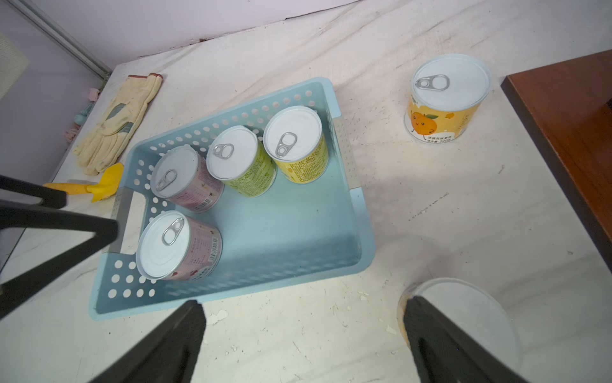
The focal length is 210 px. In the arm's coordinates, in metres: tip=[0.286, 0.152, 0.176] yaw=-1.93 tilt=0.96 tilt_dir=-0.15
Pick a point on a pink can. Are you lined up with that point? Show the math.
Pink can: pixel (163, 247)
Spot straight below the gripper: (345, 306)
Error right in the image: about -0.201 m
Error up in the image: about 0.057 m
Image right, in the arm's axes = (cos(yaw), sin(yaw)) = (cos(-1.93), sin(-1.93)) = (-0.352, -0.936)
Image up, in the arm's axes = (-sin(yaw), cos(yaw)) = (0.936, -0.352)
Move = error right * image right + error up * image up = -0.201 * (-0.352, -0.936) + 0.057 * (0.936, -0.352) = (0.124, 0.168) m
New position = tip + move = (0.286, 0.152) + (0.124, 0.168) = (0.410, 0.320) m
Length of the move = sqrt(0.124^2 + 0.168^2) = 0.209 m
Lined up (within 0.02 m)? 0.209 >= 0.02, so no
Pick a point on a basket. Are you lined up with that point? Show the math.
Basket: pixel (265, 285)
Spot straight below the gripper: (345, 306)
Error right in the image: about -0.056 m
Error up in the image: about 0.015 m
Image right, in the arm's axes = (cos(yaw), sin(yaw)) = (cos(-1.93), sin(-1.93)) = (-0.352, -0.936)
Image up, in the arm's axes = (-sin(yaw), cos(yaw)) = (0.936, -0.352)
Move = error right * image right + error up * image up = -0.056 * (-0.352, -0.936) + 0.015 * (0.936, -0.352) = (0.034, 0.047) m
New position = tip + move = (0.286, 0.152) + (0.034, 0.047) = (0.320, 0.199) m
Length of the move = sqrt(0.034^2 + 0.047^2) = 0.058 m
Lined up (within 0.02 m)? 0.058 >= 0.02, so no
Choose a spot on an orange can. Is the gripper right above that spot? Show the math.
Orange can: pixel (450, 82)
Spot straight below the gripper: (345, 306)
Error right in the image: about 0.139 m
Error up in the image: about 0.205 m
Image right, in the arm's axes = (cos(yaw), sin(yaw)) = (cos(-1.93), sin(-1.93)) = (-0.352, -0.936)
Image up, in the arm's axes = (-sin(yaw), cos(yaw)) = (0.936, -0.352)
Move = error right * image right + error up * image up = 0.139 * (-0.352, -0.936) + 0.205 * (0.936, -0.352) = (0.143, -0.202) m
New position = tip + move = (0.286, 0.152) + (0.143, -0.202) = (0.429, -0.050) m
Length of the move = sqrt(0.143^2 + (-0.202)^2) = 0.247 m
Lined up (within 0.02 m)? 0.247 >= 0.02, so no
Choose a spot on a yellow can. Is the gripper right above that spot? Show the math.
Yellow can: pixel (293, 137)
Spot straight below the gripper: (345, 306)
Error right in the image: about -0.041 m
Error up in the image: about 0.171 m
Image right, in the arm's axes = (cos(yaw), sin(yaw)) = (cos(-1.93), sin(-1.93)) = (-0.352, -0.936)
Image up, in the arm's axes = (-sin(yaw), cos(yaw)) = (0.936, -0.352)
Move = error right * image right + error up * image up = -0.041 * (-0.352, -0.936) + 0.171 * (0.936, -0.352) = (0.174, -0.022) m
New position = tip + move = (0.286, 0.152) + (0.174, -0.022) = (0.460, 0.130) m
Length of the move = sqrt(0.174^2 + (-0.022)^2) = 0.175 m
Lined up (within 0.02 m)? 0.175 >= 0.02, so no
